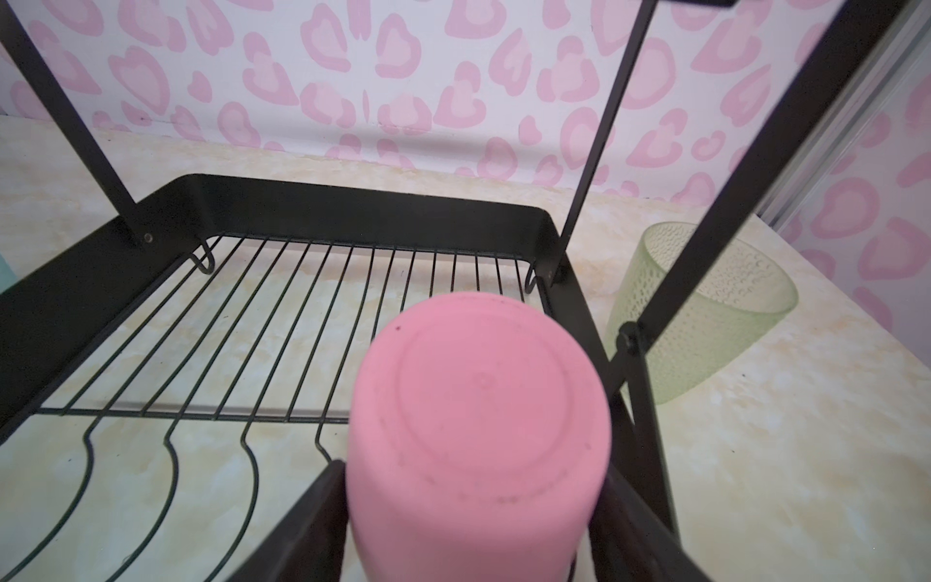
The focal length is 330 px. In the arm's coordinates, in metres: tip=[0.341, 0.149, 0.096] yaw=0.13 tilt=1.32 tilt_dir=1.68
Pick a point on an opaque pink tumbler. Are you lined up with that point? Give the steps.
Opaque pink tumbler: at (476, 463)
Spot straight below the gripper: (459, 478)
Error right in the image ~ 0.000 m
Error up in the image ~ -0.013 m, ignoring height (the point only appears above the landing spot because of the viewpoint)
Image right, in the arm's axes = (cos(yaw), sin(yaw)) = (cos(0.13), sin(0.13)) = (0.992, 0.130)
Image up, in the arm's axes = (-sin(yaw), cos(yaw)) = (-0.130, 0.992)
Move = error right * image right + error up * image up = 0.000 * (0.992, 0.130) + (-0.013) * (-0.130, 0.992) = (0.002, -0.013) m
New position = tip + move = (0.341, 0.149) + (0.002, -0.013) = (0.343, 0.136) m
Length of the move = sqrt(0.002**2 + (-0.013)**2) = 0.013 m
Lined up (within 0.02 m)? 0.013 < 0.02, so yes
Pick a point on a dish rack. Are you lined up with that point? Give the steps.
Dish rack: at (118, 310)
Spot straight below the gripper: (459, 478)
Error right in the image ~ -0.208 m
Error up in the image ~ 0.109 m
Image right, in the arm's axes = (cos(yaw), sin(yaw)) = (cos(0.13), sin(0.13)) = (0.992, 0.130)
Image up, in the arm's axes = (-sin(yaw), cos(yaw)) = (-0.130, 0.992)
Move = error right * image right + error up * image up = -0.208 * (0.992, 0.130) + 0.109 * (-0.130, 0.992) = (-0.221, 0.081) m
New position = tip + move = (0.341, 0.149) + (-0.221, 0.081) = (0.120, 0.230) m
Length of the move = sqrt((-0.221)**2 + 0.081**2) = 0.235 m
Lined up (within 0.02 m)? 0.235 >= 0.02, so no
